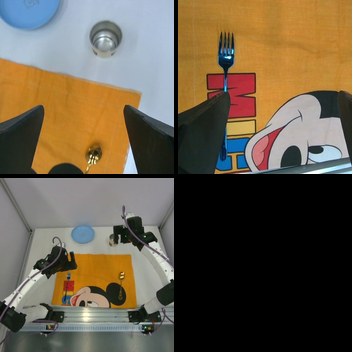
How far should you strafe to line up with the fork at <225, 58>? Measure in centimetres. left by 8.8 centimeters
How much further along its pointing direction must the tool tip go to reach the level of the fork at <225, 58>? Measure in centimetres. about 12.5 centimeters
